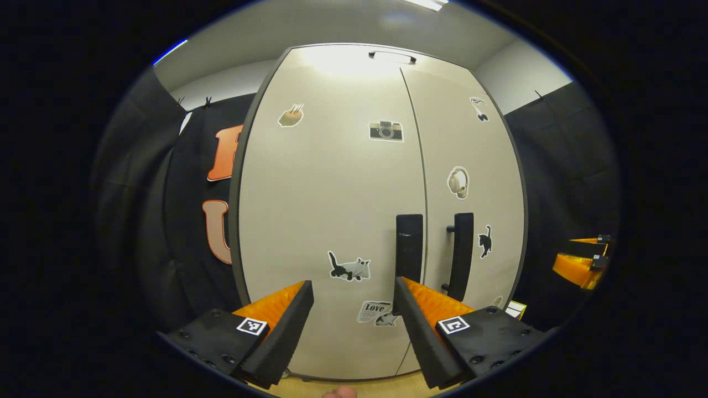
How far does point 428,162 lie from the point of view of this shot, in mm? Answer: ~248 millimeters
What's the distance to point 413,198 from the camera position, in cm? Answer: ~23.9 centimeters
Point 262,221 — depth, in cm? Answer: ~22.2 centimeters
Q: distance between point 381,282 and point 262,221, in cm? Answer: ~19.1 centimeters
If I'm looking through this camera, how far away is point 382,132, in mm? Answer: ~253 millimeters
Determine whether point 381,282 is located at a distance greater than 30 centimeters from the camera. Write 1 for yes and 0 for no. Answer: 0
